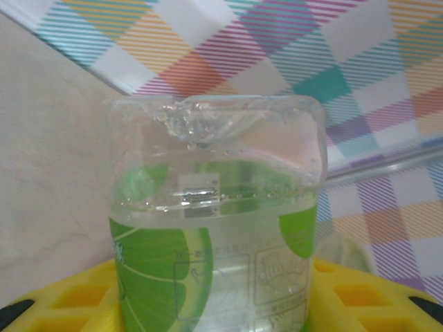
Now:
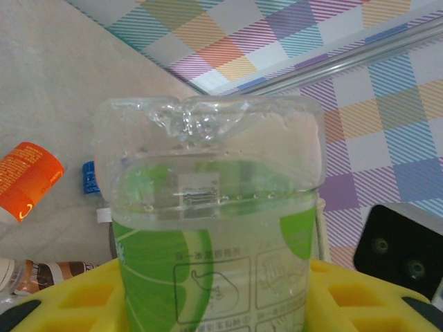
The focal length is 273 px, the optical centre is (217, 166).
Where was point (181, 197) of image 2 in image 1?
moved
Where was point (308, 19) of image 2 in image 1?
[364, 129]
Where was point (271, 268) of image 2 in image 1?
moved
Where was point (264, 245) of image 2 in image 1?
moved
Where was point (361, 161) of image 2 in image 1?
[431, 265]
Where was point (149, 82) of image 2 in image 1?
hidden
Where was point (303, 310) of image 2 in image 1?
on the gripper
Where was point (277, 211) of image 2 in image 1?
moved
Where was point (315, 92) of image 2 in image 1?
[373, 188]
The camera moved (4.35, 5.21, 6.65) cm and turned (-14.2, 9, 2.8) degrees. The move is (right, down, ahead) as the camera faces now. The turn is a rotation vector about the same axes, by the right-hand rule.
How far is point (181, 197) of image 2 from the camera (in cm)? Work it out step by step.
In image 1: it moved, so can't triangulate
Depth: about 6.0 cm
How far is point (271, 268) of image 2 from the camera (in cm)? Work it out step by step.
In image 1: it moved, so can't triangulate
Depth: about 6.2 cm
